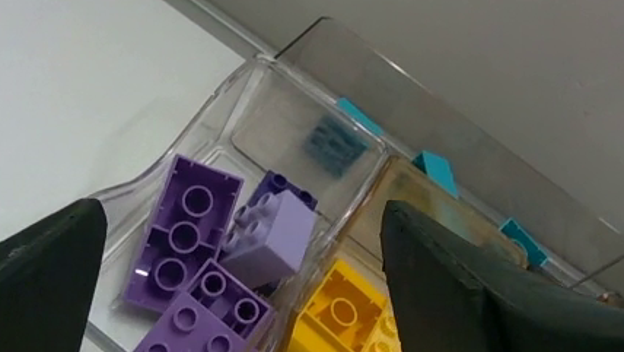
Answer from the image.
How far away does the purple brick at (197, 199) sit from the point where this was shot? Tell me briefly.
The camera is 9.6 in from the purple brick at (197, 199).
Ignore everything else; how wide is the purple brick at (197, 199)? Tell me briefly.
Best guess: 1.2 in.
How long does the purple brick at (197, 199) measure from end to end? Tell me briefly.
Looks like 2.4 in.
